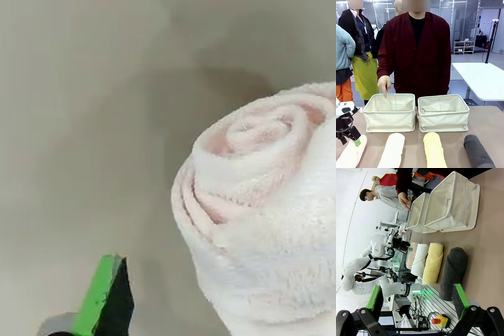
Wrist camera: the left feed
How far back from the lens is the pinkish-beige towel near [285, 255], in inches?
4.5 in
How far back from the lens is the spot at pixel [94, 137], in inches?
6.6 in
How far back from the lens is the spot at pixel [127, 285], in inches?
5.4 in
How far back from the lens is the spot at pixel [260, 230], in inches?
4.5 in
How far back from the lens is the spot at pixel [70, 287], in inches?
7.4 in
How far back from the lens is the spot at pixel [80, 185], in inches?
6.8 in
